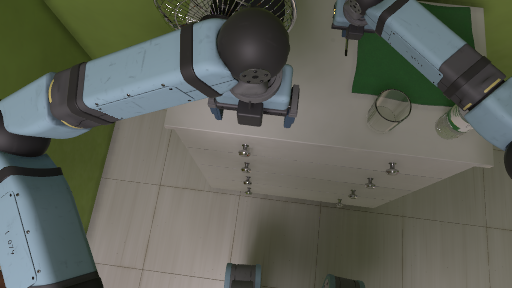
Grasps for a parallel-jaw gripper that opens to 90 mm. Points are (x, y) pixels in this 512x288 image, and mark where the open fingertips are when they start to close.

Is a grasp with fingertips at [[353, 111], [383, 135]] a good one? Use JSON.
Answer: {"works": false, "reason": "slips"}

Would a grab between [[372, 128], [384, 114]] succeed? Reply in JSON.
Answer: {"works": true}

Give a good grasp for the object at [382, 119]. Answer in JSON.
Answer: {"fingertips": [[366, 108], [397, 131]]}

